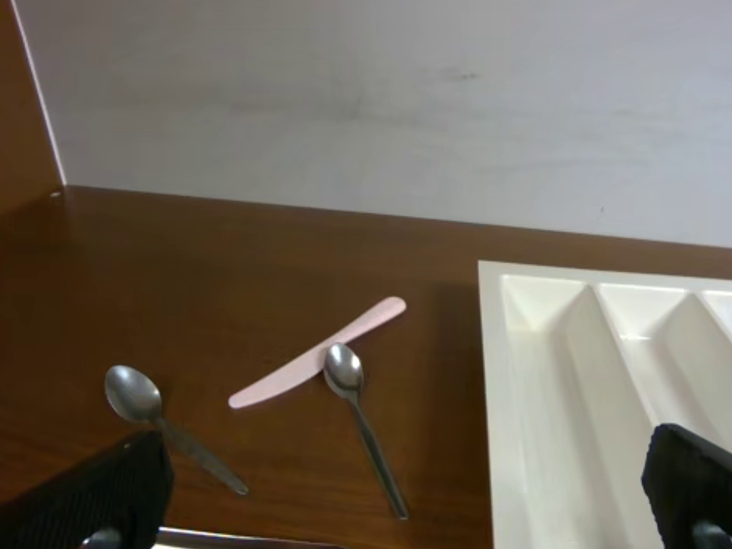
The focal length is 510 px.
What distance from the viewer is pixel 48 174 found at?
694 mm

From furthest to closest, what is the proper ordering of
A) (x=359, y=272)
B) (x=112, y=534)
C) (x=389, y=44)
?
(x=389, y=44), (x=359, y=272), (x=112, y=534)

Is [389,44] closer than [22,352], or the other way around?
[22,352]

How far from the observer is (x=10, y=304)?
1.507ft

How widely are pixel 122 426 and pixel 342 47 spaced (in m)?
0.430

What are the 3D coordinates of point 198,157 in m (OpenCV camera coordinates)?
(-0.209, -0.146, 0.654)

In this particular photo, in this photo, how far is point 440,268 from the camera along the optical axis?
1.676 ft

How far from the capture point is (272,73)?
23.09 inches

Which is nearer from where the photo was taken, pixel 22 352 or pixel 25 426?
pixel 25 426

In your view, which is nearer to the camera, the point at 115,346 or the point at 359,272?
the point at 115,346

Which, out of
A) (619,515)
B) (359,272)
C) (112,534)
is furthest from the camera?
(359,272)

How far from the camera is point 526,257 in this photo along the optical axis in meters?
0.531

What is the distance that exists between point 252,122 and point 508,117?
30.1cm

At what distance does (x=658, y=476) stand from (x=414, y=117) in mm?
530

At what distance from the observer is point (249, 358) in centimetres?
39.0

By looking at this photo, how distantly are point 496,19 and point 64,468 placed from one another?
20.68 inches

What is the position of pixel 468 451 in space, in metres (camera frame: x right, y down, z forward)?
(0.064, 0.110, 0.307)

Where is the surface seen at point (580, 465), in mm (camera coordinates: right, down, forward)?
(132, 118, 298)

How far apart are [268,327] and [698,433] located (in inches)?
12.86

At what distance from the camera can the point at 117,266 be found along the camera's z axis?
0.517 metres

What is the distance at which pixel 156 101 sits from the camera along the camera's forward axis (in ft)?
2.081

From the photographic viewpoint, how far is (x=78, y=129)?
676 mm

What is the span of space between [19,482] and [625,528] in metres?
0.337
